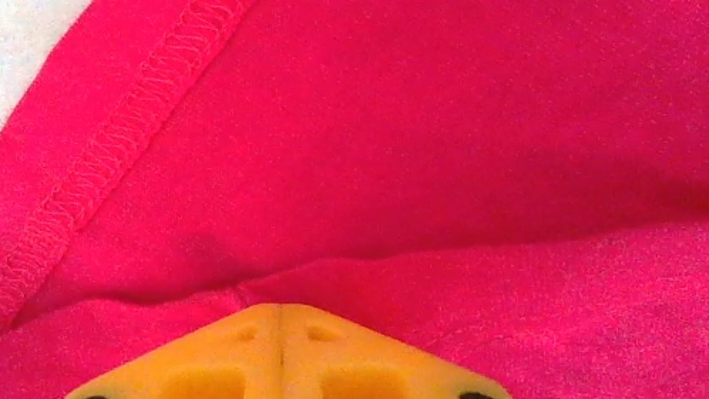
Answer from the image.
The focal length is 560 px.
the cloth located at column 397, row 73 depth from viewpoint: 3.5 inches
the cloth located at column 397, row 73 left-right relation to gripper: right
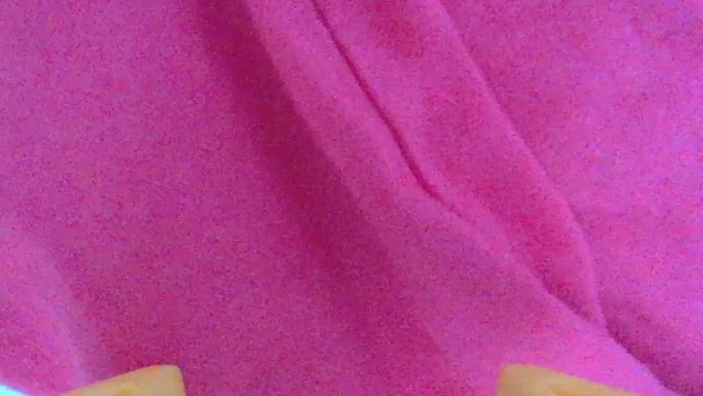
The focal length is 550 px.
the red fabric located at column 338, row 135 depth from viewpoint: 4.3 inches
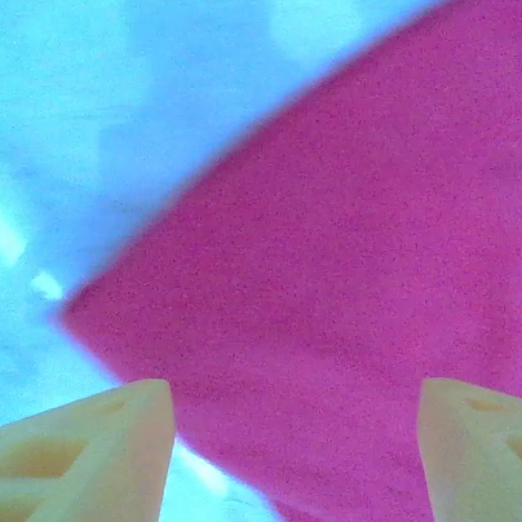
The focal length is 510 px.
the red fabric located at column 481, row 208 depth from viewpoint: 5.5 inches
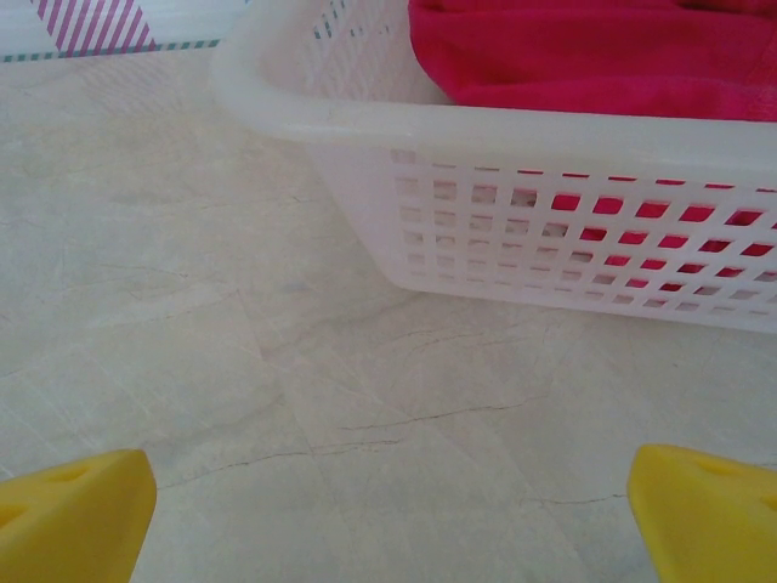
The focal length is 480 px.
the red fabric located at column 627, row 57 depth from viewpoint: 7.7 inches
